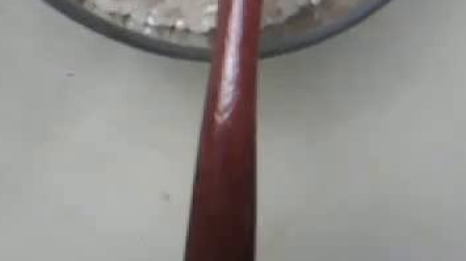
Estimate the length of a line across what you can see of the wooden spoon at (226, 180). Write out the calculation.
Real size ~ 1.0 cm
Opposite edges: (195, 178), (255, 182)
Apparent size = sqrt((255 - 195)**2 + (182 - 178)**2) = 60 px
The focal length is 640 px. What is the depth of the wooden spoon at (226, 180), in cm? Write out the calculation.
Distance = focal length * real size / apparent size = 640 * 1.0 / 60 = 10.7 cm
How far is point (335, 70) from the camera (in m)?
0.238
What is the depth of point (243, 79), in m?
0.110
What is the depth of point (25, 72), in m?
0.185
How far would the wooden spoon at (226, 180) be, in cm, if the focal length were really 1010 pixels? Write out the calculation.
Distance = focal length * real size / apparent size = 1010 * 1.0 / 60 = 16.8 cm
